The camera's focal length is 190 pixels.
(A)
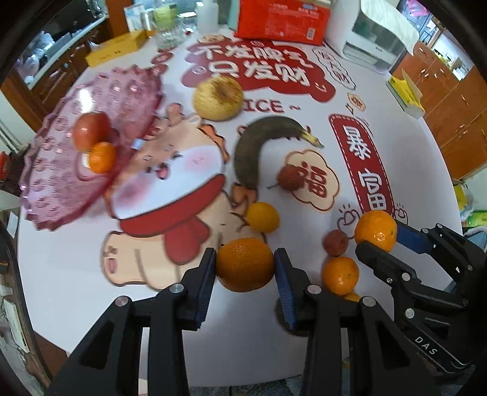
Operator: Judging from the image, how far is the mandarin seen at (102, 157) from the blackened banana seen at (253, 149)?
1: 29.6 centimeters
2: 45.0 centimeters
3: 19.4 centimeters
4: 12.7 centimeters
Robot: 3
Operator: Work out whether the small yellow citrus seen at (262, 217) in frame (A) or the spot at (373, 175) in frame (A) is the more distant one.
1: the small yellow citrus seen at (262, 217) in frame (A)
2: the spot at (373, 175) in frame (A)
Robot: 2
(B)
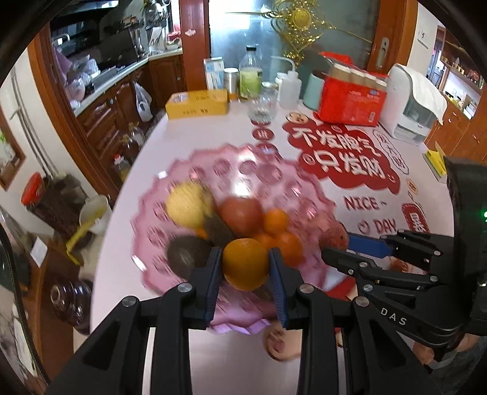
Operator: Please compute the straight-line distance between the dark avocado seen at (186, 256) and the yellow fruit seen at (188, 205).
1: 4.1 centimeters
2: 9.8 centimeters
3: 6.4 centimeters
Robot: 3
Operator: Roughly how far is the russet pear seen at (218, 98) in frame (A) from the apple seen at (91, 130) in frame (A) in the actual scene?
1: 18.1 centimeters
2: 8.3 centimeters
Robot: 1
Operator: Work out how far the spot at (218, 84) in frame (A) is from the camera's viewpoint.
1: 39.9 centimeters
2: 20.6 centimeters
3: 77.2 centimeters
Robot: 2
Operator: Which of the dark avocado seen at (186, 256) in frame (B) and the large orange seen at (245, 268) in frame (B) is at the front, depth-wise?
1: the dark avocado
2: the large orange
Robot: 2
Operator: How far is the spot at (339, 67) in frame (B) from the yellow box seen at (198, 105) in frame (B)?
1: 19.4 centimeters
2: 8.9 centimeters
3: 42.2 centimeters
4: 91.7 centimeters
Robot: 3
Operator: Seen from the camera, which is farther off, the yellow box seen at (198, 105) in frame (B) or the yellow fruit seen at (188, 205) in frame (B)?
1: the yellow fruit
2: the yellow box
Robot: 2
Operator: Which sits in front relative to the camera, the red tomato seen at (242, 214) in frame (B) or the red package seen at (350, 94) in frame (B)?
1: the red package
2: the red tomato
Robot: 2
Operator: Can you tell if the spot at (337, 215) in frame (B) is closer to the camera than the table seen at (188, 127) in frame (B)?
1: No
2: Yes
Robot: 2
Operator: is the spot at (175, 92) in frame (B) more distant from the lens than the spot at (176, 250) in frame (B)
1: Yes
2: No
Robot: 1
